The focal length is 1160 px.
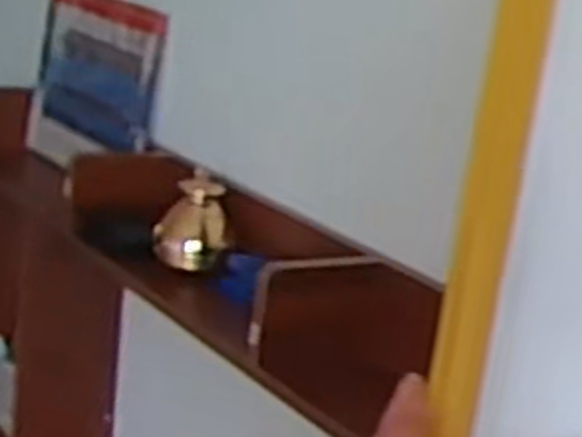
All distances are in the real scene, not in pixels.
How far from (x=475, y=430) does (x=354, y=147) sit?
1208 millimetres

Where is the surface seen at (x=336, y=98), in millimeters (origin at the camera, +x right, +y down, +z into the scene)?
(60, -157, 1532)

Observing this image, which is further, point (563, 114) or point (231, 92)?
point (231, 92)

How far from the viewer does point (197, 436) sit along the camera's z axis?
4.596 feet

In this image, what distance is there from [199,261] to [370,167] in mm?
602

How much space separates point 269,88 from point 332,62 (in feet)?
0.391

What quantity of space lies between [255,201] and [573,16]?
72.5 cm

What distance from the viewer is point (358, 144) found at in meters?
1.583

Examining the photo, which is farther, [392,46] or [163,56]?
[392,46]

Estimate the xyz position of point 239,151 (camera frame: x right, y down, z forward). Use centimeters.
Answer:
(-6.0, -7.8, 137.2)

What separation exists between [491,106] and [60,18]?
1.006 metres

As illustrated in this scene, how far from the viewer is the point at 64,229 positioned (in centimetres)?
116.7

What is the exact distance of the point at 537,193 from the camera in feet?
1.171

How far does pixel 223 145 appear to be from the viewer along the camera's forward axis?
1.345 m

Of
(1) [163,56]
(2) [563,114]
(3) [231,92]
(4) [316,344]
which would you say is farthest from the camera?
(3) [231,92]

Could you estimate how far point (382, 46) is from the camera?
1.569 m

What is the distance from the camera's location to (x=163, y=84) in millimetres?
1207

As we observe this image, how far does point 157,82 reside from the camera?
119.3 cm

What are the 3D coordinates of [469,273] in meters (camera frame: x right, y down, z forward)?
(0.057, 0.017, 0.368)

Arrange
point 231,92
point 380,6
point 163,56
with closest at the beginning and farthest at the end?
1. point 163,56
2. point 231,92
3. point 380,6

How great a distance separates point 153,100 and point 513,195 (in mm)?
876

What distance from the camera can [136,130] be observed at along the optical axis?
119.5cm
